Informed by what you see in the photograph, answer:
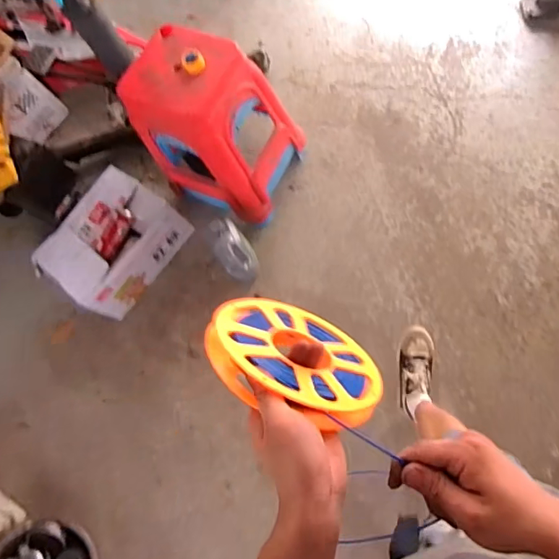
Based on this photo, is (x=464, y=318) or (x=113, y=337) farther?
(x=113, y=337)

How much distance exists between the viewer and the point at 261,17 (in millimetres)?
2056

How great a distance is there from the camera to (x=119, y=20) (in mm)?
2208

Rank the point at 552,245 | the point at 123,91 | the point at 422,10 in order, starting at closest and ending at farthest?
the point at 123,91 < the point at 552,245 < the point at 422,10

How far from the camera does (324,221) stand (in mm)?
1683

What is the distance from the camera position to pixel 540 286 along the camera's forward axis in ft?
4.663

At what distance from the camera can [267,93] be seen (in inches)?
56.13

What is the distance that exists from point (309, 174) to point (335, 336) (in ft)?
4.269

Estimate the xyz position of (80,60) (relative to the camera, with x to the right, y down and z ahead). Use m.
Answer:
(-0.786, -0.898, 1.969)

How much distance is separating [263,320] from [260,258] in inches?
47.38

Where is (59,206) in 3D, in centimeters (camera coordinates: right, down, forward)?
(-71.8, -25.7, 168.1)

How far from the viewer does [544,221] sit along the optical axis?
1505 mm

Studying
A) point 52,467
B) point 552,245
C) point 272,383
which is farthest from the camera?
point 52,467

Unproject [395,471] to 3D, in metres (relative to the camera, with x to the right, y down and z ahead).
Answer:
(0.096, 0.155, 0.370)

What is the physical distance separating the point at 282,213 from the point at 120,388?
0.805 metres

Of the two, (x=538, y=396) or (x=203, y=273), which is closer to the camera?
(x=538, y=396)

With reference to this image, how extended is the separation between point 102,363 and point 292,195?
0.870 metres

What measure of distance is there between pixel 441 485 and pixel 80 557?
1457 millimetres

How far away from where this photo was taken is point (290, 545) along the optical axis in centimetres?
35.4

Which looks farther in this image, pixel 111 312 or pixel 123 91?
pixel 111 312

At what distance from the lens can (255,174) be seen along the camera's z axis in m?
1.560

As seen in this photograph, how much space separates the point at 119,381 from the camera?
1.685 m

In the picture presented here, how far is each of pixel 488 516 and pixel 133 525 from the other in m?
1.442
